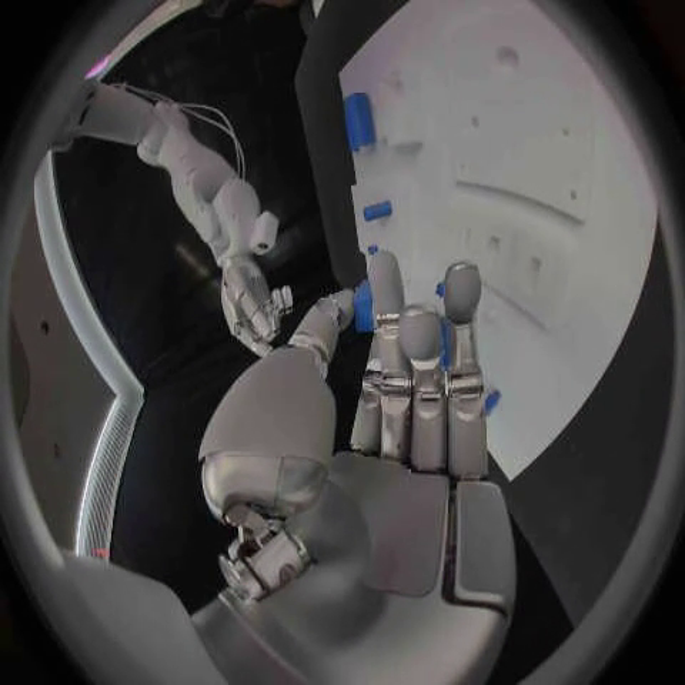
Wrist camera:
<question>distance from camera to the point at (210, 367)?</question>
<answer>108.5 cm</answer>
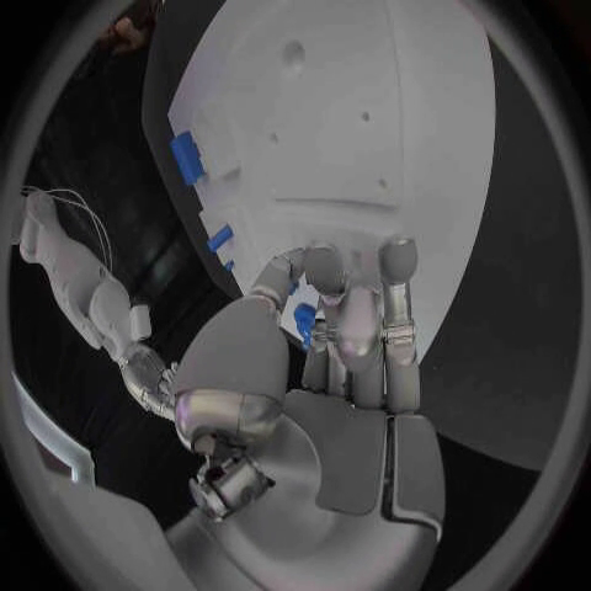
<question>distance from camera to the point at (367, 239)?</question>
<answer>10.1 cm</answer>
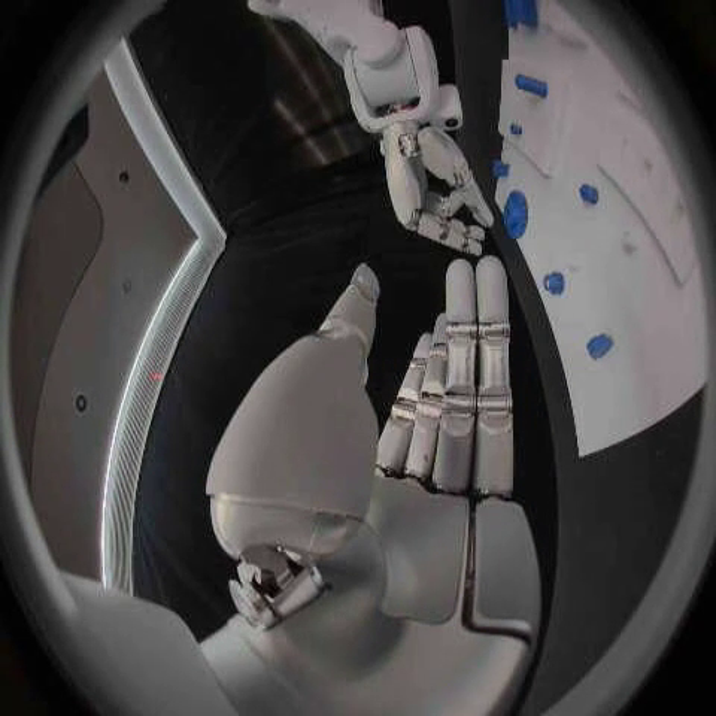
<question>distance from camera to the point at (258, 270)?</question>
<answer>104.6 cm</answer>
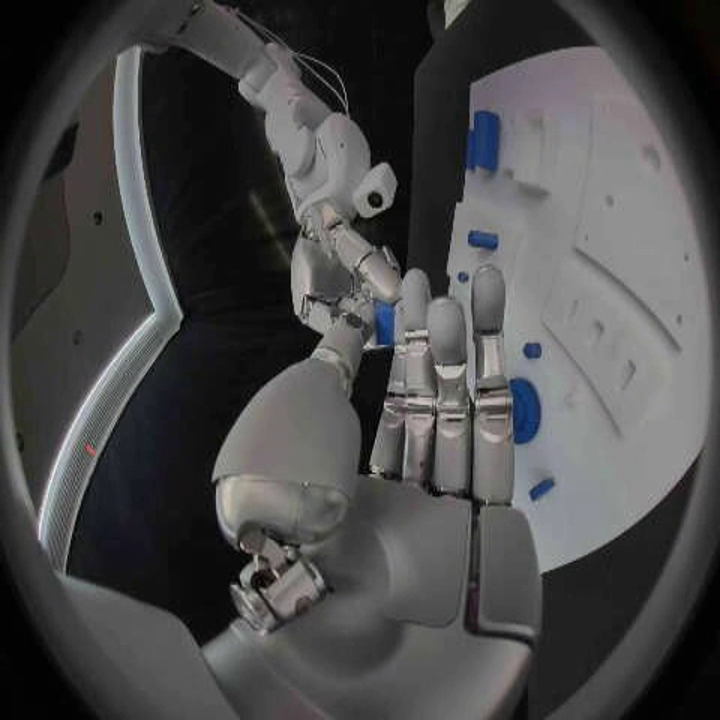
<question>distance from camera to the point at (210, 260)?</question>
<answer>103.0 cm</answer>
